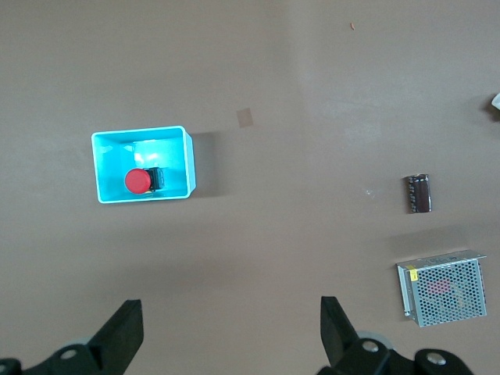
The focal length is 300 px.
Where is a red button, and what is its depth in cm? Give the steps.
Pixel: (137, 180)
Edge pixels: (125, 180), (150, 180)
Size in pixels = 150 − 125 = 25 px
Real size ≈ 3.7 cm
Depth = focal length × real size / size in pixels = 300 × 3.7 / 25 = 44.4 cm
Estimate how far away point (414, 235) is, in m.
0.516
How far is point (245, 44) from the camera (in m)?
0.504
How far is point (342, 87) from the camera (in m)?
0.502
